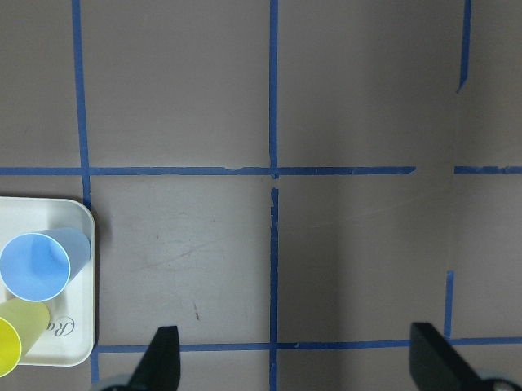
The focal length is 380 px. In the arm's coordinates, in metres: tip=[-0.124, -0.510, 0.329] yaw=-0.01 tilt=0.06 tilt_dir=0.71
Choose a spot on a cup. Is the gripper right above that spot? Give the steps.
Cup: at (41, 261)
Going straight down, the gripper lands at: (263, 222)
Error right in the image ≈ -0.276 m
Error up in the image ≈ -0.037 m
Image right, in the arm's axes = (cos(yaw), sin(yaw)) = (cos(-0.01), sin(-0.01)) = (1.000, -0.010)
Image up, in the arm's axes = (-sin(yaw), cos(yaw)) = (0.010, 1.000)
Move = error right × image right + error up × image up = -0.276 × (1.000, -0.010) + (-0.037) × (0.010, 1.000) = (-0.276, -0.034) m
Goal = tip + move = (-0.124, -0.510) + (-0.276, -0.034) = (-0.400, -0.544) m
Length of the move = √((-0.276)² + (-0.034)²) = 0.278 m
Lined up (within 0.02 m)? 0.278 ≥ 0.02, so no
